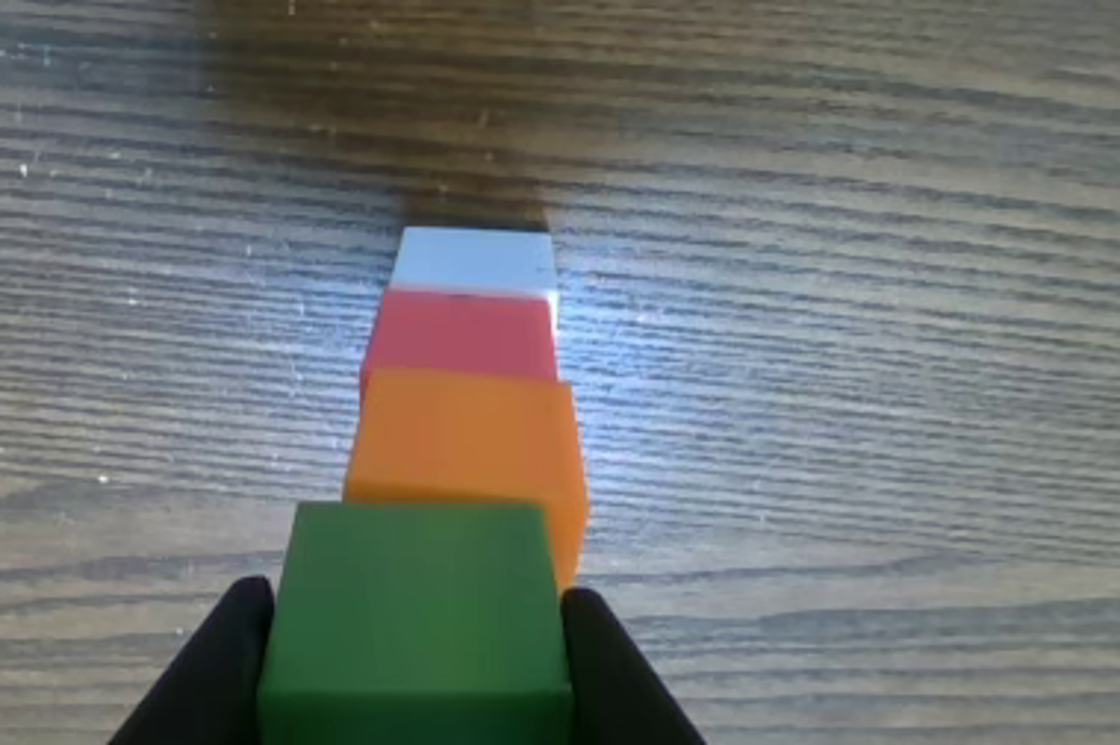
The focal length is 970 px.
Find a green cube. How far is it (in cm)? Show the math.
Position in the image: (414, 681)
Edge pixels: (263, 683), (567, 683)
Size in pixels = 567 - 263 = 304 px
Actual size ≈ 2.5 cm
Depth = focal length · actual size / size in pixels = 970 · 2.5 / 304 = 8.0 cm
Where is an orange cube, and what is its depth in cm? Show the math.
Position in the image: (467, 434)
Edge pixels: (358, 438), (585, 490)
Size in pixels = √((585 - 358)² + (490 - 438)²) = 233 px
Actual size ≈ 2.6 cm
Depth = focal length · actual size / size in pixels = 970 · 2.6 / 233 = 10.8 cm
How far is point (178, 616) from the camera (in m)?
0.211
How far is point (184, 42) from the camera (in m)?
0.159
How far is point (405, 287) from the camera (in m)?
0.144
